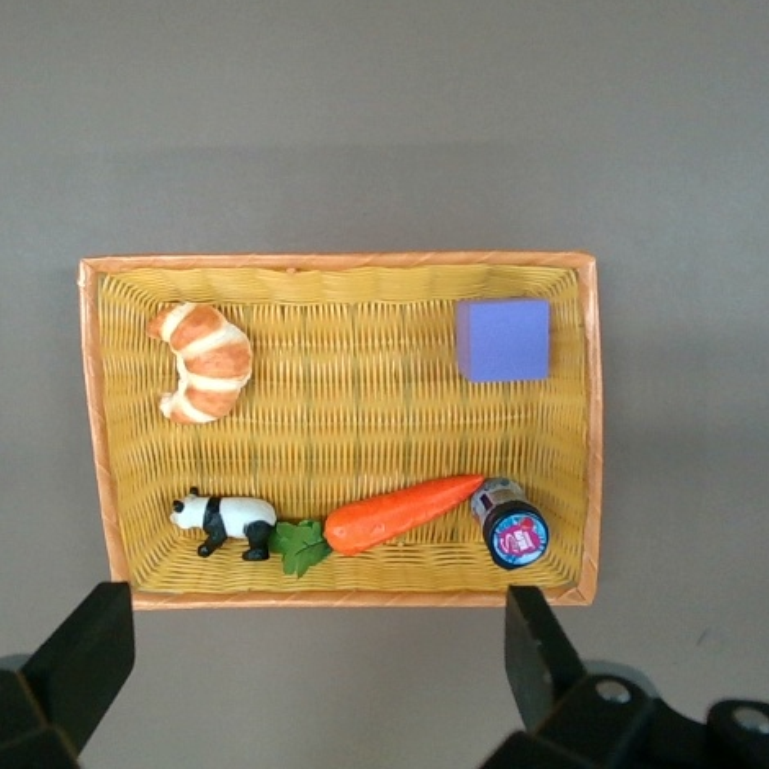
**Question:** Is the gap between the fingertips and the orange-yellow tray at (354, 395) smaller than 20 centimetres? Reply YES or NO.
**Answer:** NO

